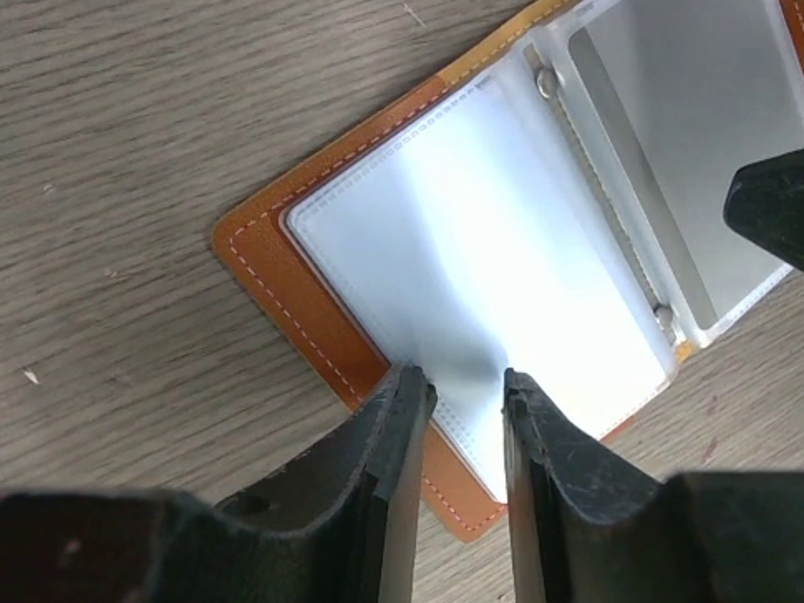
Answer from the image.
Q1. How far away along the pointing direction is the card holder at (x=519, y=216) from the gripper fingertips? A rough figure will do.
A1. approximately 3 cm

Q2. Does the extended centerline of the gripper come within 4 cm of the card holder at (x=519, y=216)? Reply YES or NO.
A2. YES

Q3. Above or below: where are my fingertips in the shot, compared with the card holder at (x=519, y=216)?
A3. below

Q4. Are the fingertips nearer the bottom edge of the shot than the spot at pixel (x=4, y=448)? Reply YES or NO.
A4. NO

